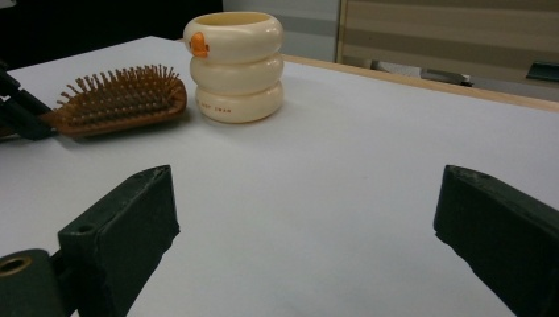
closer one? the spot at pixel (x=543, y=185) / the spot at pixel (x=328, y=42)
Answer: spot at pixel (x=543, y=185)
Depth of the spot at pixel (x=365, y=237) from the viewer in centimeters? Number only.
Answer: 19.4
does the spot at pixel (x=315, y=37) sit closer to the lens than the spot at pixel (x=342, y=227) does
(Y/N)
Answer: N.
The spot at pixel (x=230, y=176) is further than the spot at pixel (x=234, y=292) by how much in centimeters? Number only.
Answer: 8.5
